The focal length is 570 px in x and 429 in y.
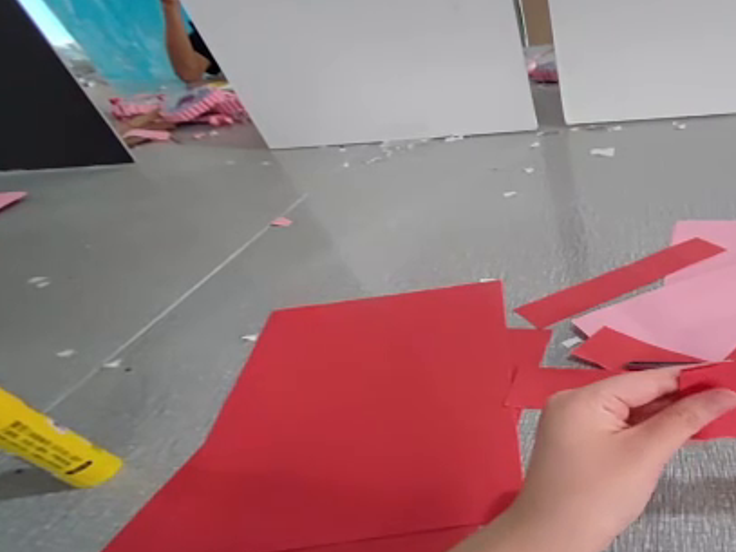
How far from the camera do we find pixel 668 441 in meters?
0.189

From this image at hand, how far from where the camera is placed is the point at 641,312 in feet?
1.330

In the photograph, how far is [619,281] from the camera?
46.3 centimetres

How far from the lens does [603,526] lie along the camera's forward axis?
180 millimetres

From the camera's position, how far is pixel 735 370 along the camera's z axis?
194mm

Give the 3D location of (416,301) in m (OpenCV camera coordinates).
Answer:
(0.043, 0.029, 0.522)

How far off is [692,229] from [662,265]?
82 mm

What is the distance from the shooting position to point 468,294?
509 millimetres

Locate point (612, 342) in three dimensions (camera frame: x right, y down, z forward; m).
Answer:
(0.173, 0.060, 0.383)

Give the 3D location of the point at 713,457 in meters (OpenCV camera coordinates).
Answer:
(0.188, 0.133, 0.265)

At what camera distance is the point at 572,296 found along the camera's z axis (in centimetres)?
46.3

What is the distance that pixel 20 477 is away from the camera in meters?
0.462

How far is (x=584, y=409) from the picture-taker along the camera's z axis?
0.203 m
